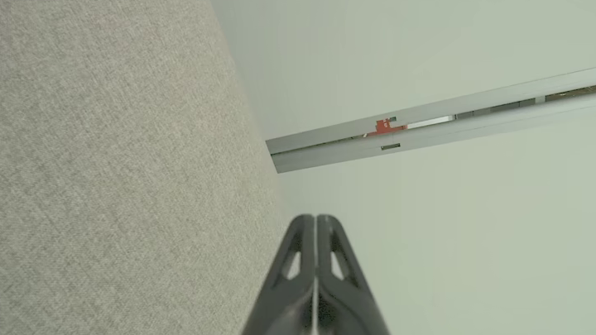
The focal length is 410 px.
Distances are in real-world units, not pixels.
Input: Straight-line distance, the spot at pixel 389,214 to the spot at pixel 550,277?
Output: 0.376 m
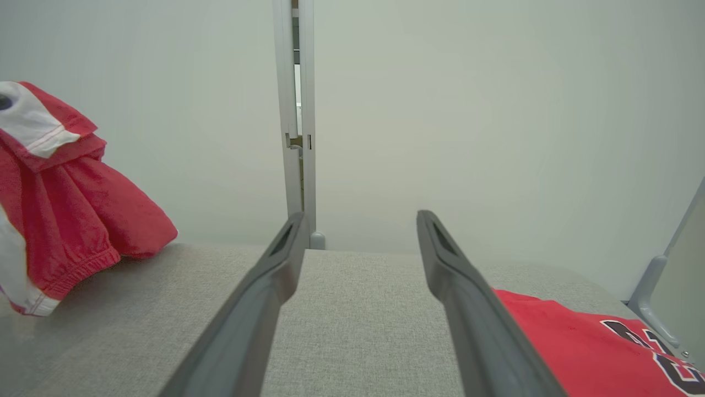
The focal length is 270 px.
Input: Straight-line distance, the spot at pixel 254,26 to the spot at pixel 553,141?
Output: 0.708 m
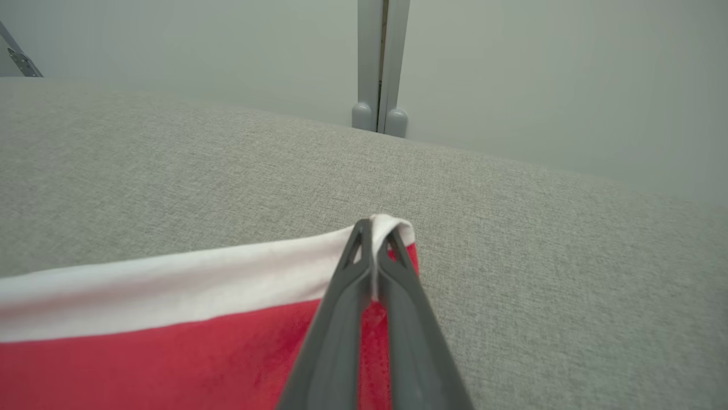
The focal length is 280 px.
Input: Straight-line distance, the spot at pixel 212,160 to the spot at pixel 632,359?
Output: 0.265 m
